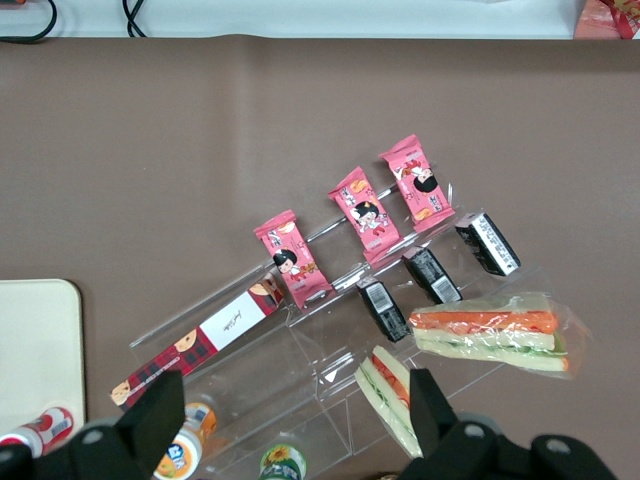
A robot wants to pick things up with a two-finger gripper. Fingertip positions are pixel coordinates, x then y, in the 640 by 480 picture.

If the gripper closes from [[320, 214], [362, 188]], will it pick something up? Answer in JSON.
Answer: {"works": false, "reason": "finger_hits_object"}

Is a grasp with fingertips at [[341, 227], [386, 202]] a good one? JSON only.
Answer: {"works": true}

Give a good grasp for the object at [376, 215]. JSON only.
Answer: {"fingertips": [[343, 228], [385, 203]]}

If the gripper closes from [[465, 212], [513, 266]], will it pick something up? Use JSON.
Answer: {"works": false, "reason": "blocked"}

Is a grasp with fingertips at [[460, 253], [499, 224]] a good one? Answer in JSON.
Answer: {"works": true}

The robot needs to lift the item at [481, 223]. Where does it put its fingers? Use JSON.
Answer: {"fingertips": [[458, 246], [511, 241]]}

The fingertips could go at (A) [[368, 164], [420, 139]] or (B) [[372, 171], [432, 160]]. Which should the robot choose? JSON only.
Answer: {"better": "B", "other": "off_balance"}

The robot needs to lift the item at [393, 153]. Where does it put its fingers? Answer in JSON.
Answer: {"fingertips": [[383, 195], [437, 168]]}

